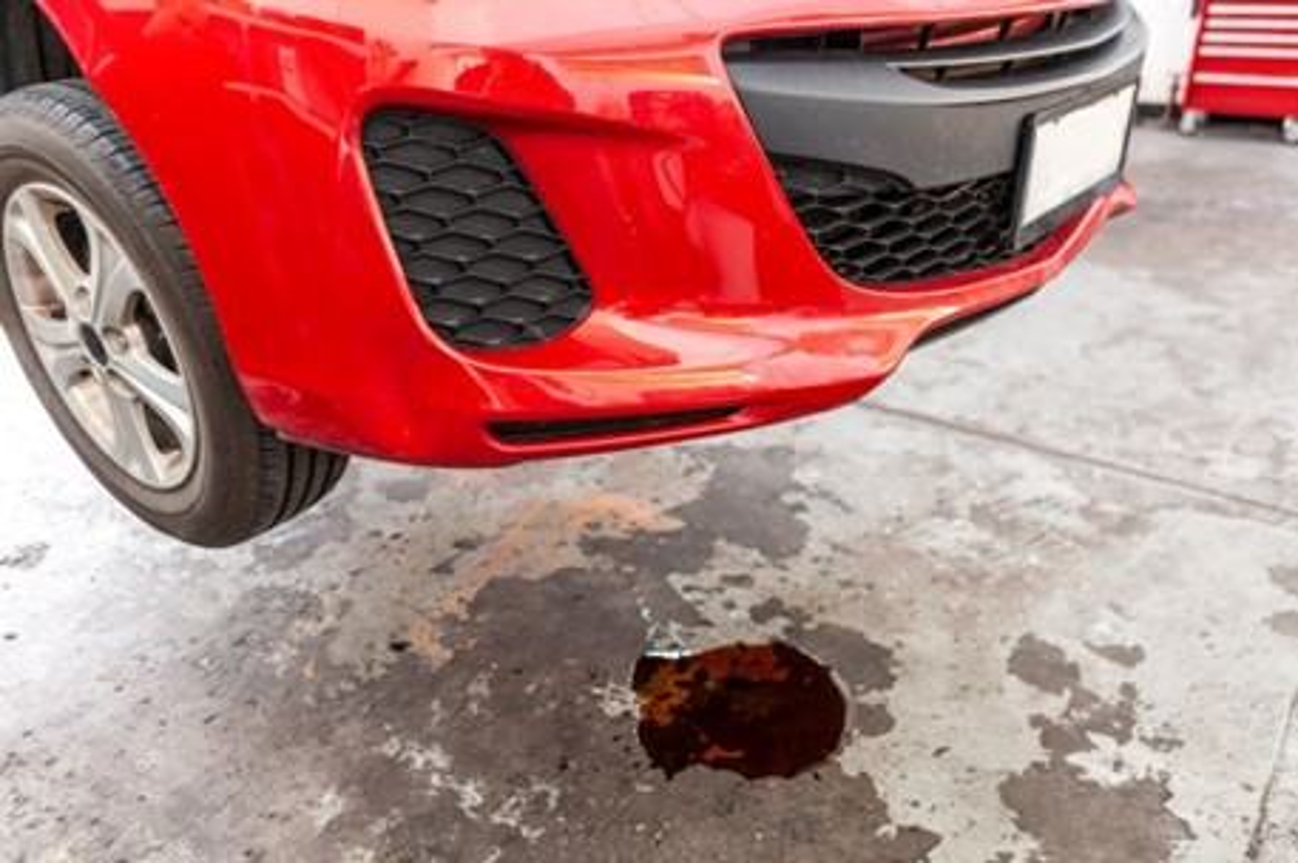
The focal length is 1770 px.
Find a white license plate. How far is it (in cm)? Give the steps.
Location: (1072, 160)
Edges: (1018, 239), (1131, 86)
Size in pixels = √((1131 − 1018)² + (239 − 86)²) = 190 px
Physical size ≈ 28.5 cm
Depth = focal length × physical size ÷ size in pixels = 1770 × 28.5 ÷ 190 = 265.5 cm
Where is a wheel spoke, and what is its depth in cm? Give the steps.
Location: (160, 393)
Edges: (126, 353), (194, 435)
Size in pixels = √((194 − 126)² + (435 − 353)²) = 107 px
Physical size ≈ 15.6 cm
Depth = focal length × physical size ÷ size in pixels = 1770 × 15.6 ÷ 107 = 258.1 cm
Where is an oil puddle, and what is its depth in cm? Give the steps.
Location: (739, 711)
Edges: (640, 705), (844, 716)
Size in pixels = √((844 − 640)² + (716 − 705)²) = 204 px
Physical size ≈ 30.9 cm
Depth = focal length × physical size ÷ size in pixels = 1770 × 30.9 ÷ 204 = 268.1 cm
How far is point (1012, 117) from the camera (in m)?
2.46
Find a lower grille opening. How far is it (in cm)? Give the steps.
Location: (901, 222)
Edges: (791, 202), (1035, 245)
Size in pixels = √((1035 − 791)² + (245 − 202)²) = 248 px
Physical size ≈ 34.2 cm
Depth = focal length × physical size ÷ size in pixels = 1770 × 34.2 ÷ 248 = 244.1 cm
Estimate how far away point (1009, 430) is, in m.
3.46
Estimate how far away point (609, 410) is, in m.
2.29
